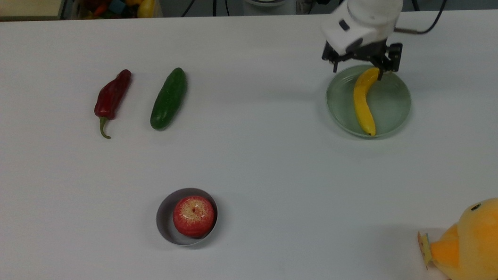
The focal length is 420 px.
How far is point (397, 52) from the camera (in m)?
0.77
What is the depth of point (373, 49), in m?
0.73
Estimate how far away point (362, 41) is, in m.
0.69
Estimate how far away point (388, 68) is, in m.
0.83
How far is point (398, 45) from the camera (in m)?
0.78
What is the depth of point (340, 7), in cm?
67.8
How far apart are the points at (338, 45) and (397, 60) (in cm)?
16.6
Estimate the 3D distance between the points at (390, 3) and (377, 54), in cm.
16.8
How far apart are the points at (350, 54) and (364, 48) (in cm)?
5.9
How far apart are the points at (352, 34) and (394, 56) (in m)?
0.15
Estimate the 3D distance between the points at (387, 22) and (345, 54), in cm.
14.7
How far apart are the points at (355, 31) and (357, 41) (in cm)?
1.9
